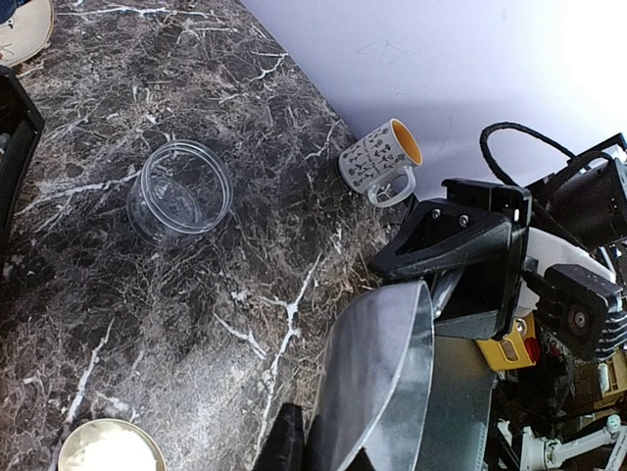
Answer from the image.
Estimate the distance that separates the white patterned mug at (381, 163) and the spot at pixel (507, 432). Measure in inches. 29.9in
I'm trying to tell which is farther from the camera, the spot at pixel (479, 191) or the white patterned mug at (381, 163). the white patterned mug at (381, 163)
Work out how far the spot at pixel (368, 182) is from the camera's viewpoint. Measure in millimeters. 538mm
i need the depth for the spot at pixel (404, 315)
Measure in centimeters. 9.7cm
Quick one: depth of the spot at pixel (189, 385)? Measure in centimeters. 26.0cm
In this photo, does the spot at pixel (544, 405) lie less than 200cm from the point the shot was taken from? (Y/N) N
